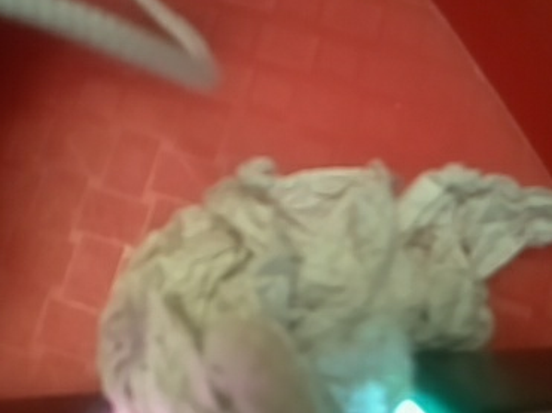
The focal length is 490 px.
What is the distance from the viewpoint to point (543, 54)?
2.50 inches

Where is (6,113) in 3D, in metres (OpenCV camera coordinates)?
(-0.038, -0.013, 0.068)

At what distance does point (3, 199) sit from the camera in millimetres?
65

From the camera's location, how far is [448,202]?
0.210 feet

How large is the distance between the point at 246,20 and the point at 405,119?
1.07 inches

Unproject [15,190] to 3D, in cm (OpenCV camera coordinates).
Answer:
(-3.5, -0.2, 6.5)

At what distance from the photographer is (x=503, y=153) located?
0.070 metres

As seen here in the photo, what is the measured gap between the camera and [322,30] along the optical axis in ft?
0.241

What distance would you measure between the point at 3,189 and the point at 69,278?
0.016m

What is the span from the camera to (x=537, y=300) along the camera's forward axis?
0.215 ft

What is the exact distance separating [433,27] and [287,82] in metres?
0.023

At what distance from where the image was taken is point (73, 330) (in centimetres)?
6.2

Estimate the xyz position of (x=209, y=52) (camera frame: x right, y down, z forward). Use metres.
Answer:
(-0.010, -0.022, 0.072)

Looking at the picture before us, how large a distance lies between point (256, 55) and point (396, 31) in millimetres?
21

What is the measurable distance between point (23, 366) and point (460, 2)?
7.8 centimetres

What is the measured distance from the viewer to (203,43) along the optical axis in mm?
72

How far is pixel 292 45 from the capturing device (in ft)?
0.239
